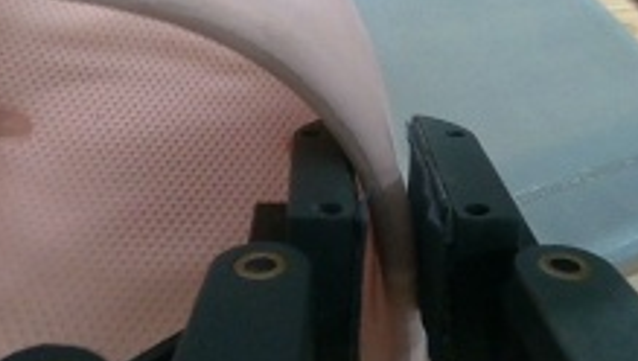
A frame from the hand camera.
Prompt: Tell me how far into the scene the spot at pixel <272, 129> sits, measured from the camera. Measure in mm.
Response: 137 mm

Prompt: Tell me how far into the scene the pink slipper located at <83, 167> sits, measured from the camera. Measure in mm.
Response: 129 mm

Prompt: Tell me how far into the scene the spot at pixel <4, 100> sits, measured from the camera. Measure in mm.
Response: 130 mm

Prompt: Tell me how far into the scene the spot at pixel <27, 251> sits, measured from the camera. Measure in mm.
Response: 125 mm

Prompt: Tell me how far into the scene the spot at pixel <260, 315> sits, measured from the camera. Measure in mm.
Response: 67 mm

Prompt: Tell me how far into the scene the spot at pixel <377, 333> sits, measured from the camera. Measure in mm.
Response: 101 mm

